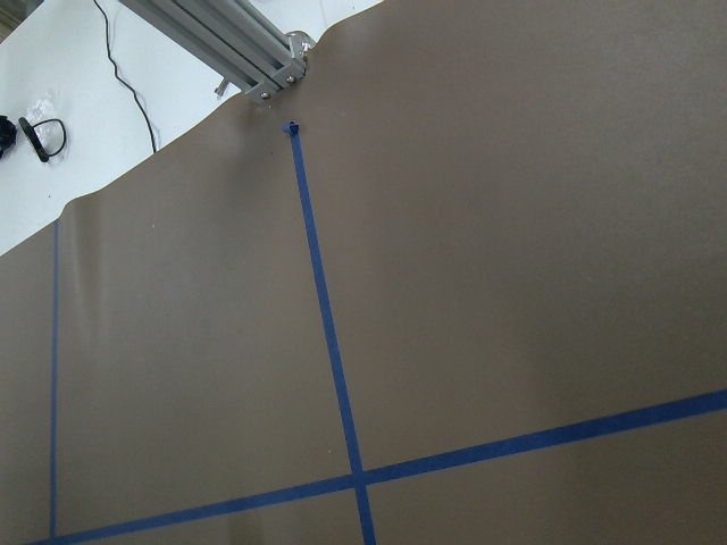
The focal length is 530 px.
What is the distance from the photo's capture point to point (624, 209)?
34.3 cm

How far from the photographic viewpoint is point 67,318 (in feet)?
2.125

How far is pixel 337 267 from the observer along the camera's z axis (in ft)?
1.484

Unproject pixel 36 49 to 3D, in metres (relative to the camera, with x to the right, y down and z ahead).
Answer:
(-0.702, -0.475, 1.119)

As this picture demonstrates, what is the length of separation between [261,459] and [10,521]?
1.309 ft

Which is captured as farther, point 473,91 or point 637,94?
point 473,91

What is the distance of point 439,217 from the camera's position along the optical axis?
41.2 centimetres

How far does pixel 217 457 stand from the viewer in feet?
1.562

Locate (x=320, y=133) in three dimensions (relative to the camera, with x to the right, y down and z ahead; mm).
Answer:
(-42, -130, 496)

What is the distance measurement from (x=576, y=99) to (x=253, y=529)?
0.423m

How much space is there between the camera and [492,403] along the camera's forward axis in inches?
14.17

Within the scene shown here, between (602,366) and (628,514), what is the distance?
0.086 metres

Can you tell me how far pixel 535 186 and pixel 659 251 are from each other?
0.304 feet

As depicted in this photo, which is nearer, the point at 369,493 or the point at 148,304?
the point at 369,493

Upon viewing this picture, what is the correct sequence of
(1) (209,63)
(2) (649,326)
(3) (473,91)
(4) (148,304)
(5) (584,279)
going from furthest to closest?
(4) (148,304), (1) (209,63), (3) (473,91), (5) (584,279), (2) (649,326)

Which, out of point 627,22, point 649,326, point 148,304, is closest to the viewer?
point 649,326

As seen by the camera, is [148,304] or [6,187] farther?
[6,187]

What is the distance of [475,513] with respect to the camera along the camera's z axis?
1.147ft

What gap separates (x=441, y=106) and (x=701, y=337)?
0.835 feet

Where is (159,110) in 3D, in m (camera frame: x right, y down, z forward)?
(-0.325, -0.253, 0.830)

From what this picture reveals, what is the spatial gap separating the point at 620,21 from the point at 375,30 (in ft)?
0.698

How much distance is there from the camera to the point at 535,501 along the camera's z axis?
33.3 cm

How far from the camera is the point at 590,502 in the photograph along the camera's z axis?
0.317m
